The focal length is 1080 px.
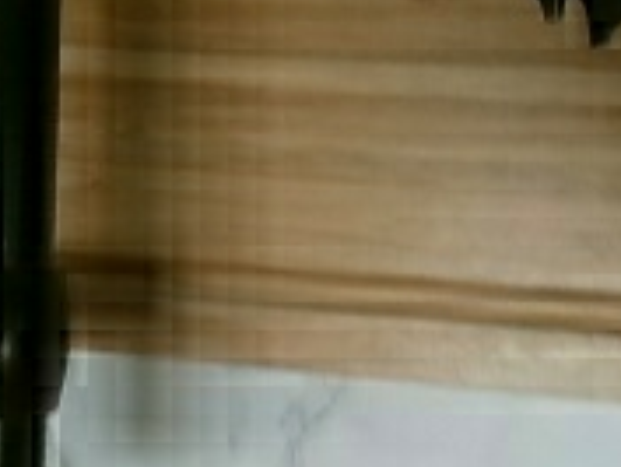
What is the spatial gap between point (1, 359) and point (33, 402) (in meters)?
0.010

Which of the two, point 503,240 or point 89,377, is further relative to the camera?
point 89,377

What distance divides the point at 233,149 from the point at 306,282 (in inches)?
1.52

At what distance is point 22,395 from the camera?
0.208 m

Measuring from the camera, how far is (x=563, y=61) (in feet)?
0.826

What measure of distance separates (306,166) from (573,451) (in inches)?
3.81

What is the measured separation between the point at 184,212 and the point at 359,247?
47 mm

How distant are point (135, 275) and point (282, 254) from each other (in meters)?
0.040

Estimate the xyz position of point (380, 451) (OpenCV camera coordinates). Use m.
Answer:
(0.018, 0.056, 0.281)

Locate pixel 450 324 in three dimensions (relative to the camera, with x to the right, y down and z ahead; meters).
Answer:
(0.034, 0.022, 0.260)

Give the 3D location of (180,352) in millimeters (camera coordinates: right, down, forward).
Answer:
(-33, 30, 280)

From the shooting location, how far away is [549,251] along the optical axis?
0.253 m

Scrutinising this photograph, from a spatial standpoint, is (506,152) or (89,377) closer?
(506,152)

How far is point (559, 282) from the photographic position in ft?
0.828

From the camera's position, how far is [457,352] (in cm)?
25.9

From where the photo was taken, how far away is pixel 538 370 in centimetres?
25.4

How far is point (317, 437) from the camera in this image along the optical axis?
0.936 feet

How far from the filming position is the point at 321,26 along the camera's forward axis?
26.8 centimetres

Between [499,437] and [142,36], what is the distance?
13.7 cm

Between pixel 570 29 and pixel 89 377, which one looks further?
pixel 89 377

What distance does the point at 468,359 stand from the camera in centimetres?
25.9
